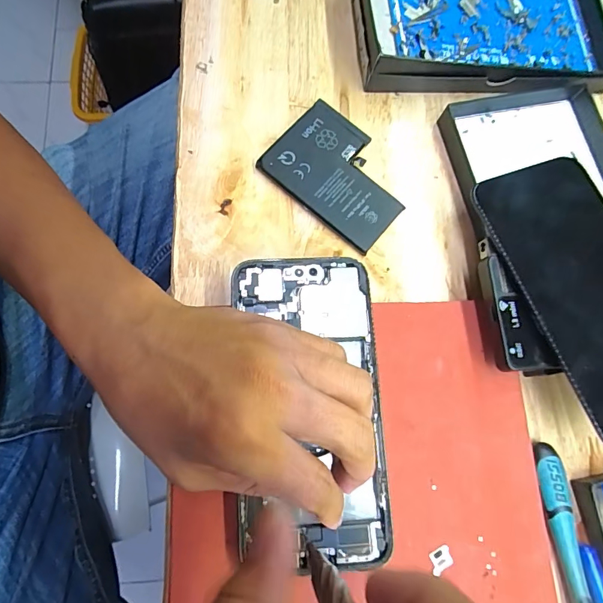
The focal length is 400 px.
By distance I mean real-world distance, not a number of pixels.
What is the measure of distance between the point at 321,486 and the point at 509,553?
0.405 ft

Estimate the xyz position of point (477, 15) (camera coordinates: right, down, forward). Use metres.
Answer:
(0.118, -0.193, 0.282)

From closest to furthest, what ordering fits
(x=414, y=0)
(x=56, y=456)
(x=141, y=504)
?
(x=414, y=0)
(x=56, y=456)
(x=141, y=504)

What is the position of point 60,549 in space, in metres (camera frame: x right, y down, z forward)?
(-0.217, 0.223, 0.349)

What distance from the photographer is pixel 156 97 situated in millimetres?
396

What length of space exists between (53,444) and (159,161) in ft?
0.952

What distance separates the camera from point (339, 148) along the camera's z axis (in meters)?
0.262

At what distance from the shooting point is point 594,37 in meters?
0.300

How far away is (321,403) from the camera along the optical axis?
16.6 cm

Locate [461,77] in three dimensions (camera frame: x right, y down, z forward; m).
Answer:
(0.102, -0.145, 0.270)

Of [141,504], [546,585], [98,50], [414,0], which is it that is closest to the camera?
[546,585]

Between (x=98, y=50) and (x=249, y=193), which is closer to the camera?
(x=249, y=193)

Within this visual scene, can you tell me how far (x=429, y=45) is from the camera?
26.7 centimetres

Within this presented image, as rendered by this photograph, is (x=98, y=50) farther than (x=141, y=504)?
Yes

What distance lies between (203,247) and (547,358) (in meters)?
0.201

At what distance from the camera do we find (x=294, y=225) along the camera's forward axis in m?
0.254

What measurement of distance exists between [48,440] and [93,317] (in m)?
0.263

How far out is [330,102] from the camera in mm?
272

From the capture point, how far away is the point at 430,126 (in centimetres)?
28.1

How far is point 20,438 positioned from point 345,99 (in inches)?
14.79

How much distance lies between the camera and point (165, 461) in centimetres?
16.9

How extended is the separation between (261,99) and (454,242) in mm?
159
